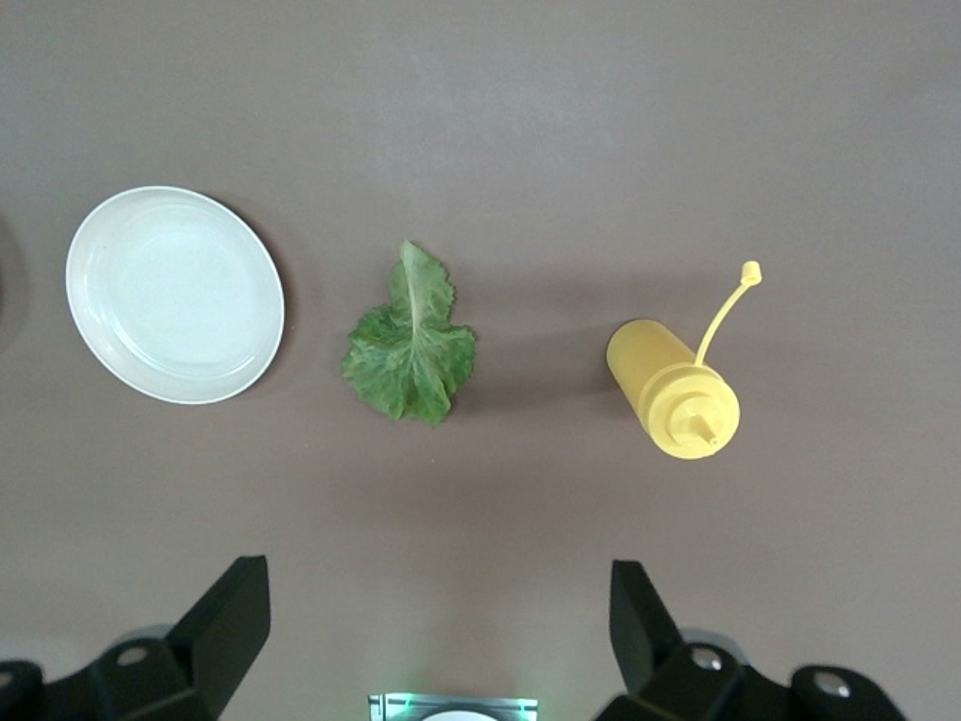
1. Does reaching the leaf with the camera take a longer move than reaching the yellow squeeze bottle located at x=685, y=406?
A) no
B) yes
B)
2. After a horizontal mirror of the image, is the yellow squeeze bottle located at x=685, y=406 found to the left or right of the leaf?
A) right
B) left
B)
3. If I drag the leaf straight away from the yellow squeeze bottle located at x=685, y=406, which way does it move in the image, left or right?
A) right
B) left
B)
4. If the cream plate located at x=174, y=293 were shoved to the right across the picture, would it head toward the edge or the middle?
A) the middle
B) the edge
A)
